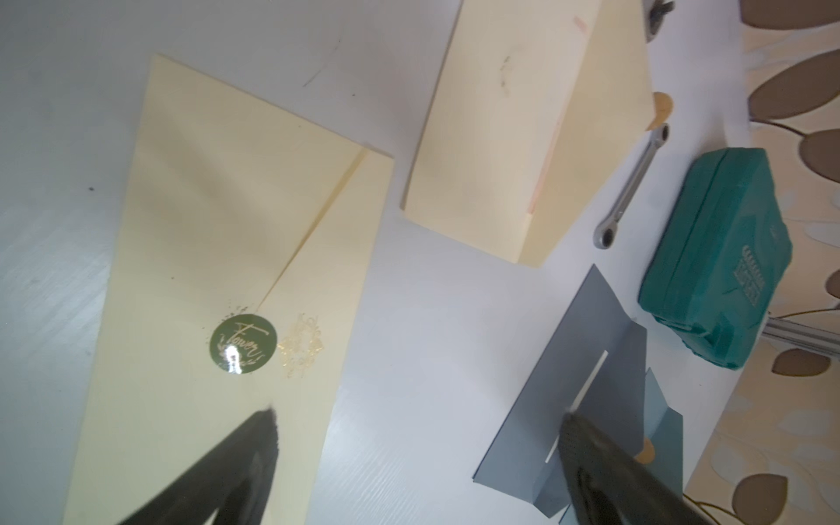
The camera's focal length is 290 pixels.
Prompt: If the image were flipped horizontally, which would be further left, the envelope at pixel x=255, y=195 or the spanner?
A) the envelope B) the spanner
Response: B

Prompt: Which would a lidar pulse from the camera bounce back from later: the spanner or the envelope?
A) the envelope B) the spanner
Response: B

Prompt: Left or right: which direction should I push the envelope to widen its gap from the photo's centre line?
A) right B) left
Response: B

Prompt: Would pulling the spanner to the right bring it closer to the centre of the photo?
A) no B) yes
Response: A

